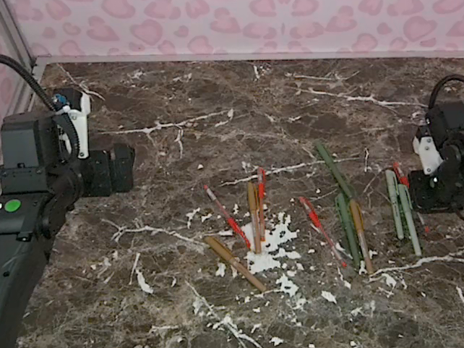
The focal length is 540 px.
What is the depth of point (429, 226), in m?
0.963
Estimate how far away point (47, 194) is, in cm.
57.2
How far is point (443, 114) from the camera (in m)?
0.820
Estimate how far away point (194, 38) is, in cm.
123.4
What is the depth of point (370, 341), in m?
0.837
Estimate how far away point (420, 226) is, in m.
0.955
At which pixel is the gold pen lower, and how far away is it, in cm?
(222, 250), 93.2 cm
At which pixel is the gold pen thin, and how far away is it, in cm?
(355, 205), 98.6 cm
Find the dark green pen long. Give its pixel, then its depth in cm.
(318, 143), 107.0 cm
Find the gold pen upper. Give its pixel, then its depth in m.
(253, 191), 1.004 m
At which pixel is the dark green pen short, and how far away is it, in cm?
(343, 209), 97.4 cm
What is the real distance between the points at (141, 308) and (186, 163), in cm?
28.2
